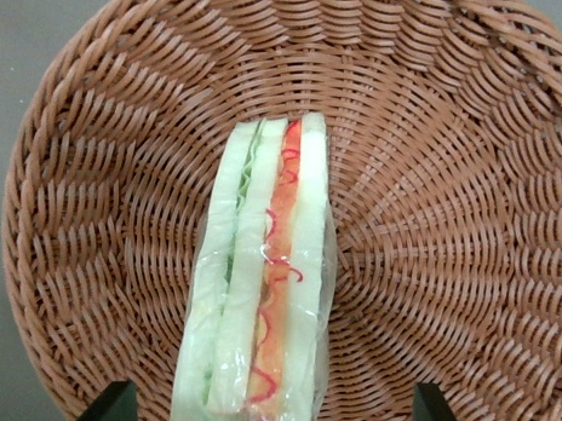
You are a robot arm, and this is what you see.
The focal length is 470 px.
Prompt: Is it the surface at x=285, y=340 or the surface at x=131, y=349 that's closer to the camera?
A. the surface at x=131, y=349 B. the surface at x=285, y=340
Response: B.

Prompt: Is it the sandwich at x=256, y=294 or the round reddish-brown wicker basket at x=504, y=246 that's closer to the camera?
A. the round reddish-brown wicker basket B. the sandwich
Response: B.

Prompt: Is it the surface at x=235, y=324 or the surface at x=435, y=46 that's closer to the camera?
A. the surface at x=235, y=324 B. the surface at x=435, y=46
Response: A.

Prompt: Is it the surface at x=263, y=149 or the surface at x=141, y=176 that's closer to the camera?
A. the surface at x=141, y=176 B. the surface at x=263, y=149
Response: B.

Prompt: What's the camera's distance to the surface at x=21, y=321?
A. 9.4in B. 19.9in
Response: A.

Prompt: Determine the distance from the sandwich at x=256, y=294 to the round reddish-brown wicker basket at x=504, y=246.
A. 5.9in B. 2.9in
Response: A.

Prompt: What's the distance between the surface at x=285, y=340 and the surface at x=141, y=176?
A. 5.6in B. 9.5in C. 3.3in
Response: A.

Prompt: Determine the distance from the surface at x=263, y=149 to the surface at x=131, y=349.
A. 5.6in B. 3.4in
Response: A.

